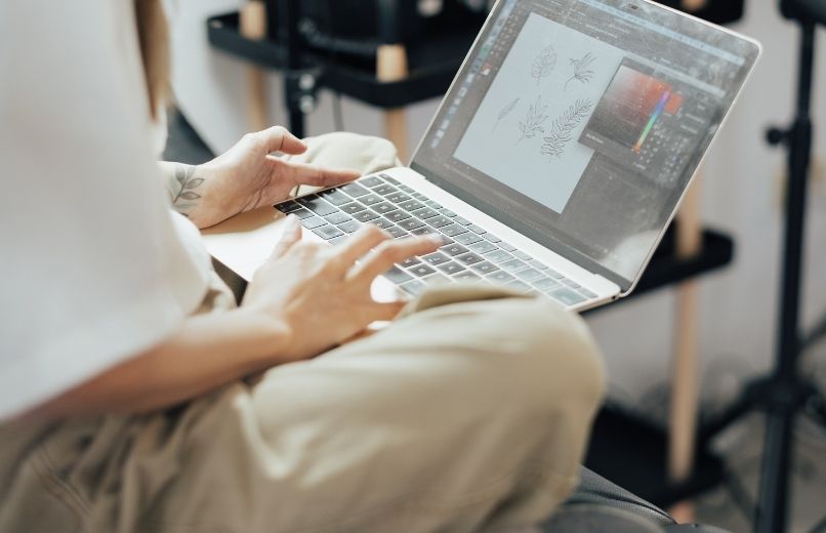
Input: I want to know how far the laptop keyboard located at (x=425, y=220) is from the camera. Measure in feet. Reply in plain English.
Output: I'd estimate 4.3 ft.
Input: Quick one: depth of point (x=294, y=317) (feet)? Reply in plain English.
Output: It's about 3.6 ft away.
Input: Distance from point (x=85, y=49) to the laptop keyboard located at (x=425, y=220) (feet)? Reply in plain English.
Output: It comes to 1.3 ft.
Input: How far away from the viewer does point (x=637, y=124) sit (feet)? Reply in plain English.
Output: 4.1 ft or so.
Input: Tell me if point (x=85, y=49) is beyond 4 ft from the camera. (yes/no)
Output: No.
Input: how far apart point (x=637, y=124) and point (x=294, y=317)
Measure in feet. Reply in plain English.
Output: About 1.0 ft.
